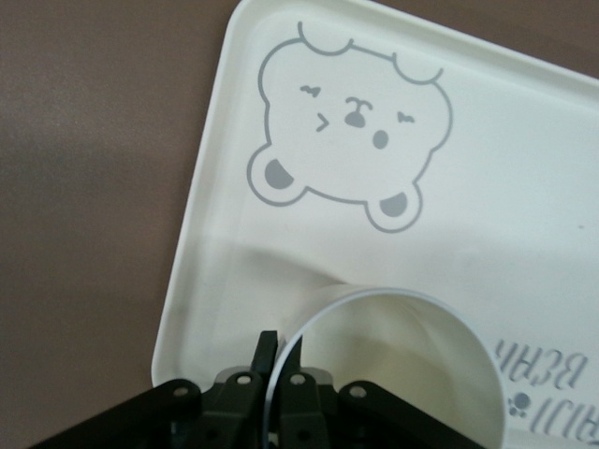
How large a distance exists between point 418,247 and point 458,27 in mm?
119

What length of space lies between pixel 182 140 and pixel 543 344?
232 mm

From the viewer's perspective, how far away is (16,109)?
0.543ft

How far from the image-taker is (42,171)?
169 mm

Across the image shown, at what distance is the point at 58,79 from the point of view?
16.7cm

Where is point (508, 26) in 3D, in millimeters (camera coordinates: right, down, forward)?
(112, -109, 195)

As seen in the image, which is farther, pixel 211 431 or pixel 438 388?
pixel 438 388

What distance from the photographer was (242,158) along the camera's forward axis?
0.179m

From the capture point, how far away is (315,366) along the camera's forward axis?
19.1cm

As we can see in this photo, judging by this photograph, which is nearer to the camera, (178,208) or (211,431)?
(211,431)

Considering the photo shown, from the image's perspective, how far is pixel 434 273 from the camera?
0.652 ft

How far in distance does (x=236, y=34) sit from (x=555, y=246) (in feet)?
0.682

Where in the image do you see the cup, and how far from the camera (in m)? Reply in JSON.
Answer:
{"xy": [393, 365], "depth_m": 0.188}

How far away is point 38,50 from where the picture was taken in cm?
16.5

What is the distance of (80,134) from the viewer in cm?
17.0

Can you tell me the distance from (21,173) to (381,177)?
174 mm

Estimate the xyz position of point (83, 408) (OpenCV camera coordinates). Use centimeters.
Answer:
(-11.0, 9.1, 18.1)
